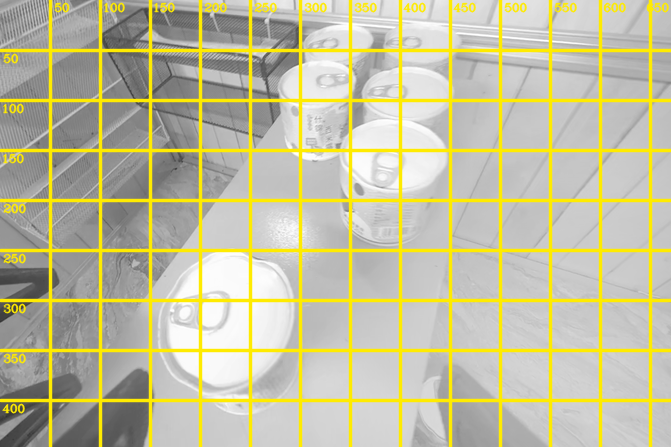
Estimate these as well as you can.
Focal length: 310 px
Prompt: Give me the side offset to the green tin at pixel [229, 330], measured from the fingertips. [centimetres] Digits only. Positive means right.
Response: -3

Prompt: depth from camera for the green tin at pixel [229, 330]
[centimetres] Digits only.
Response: 16

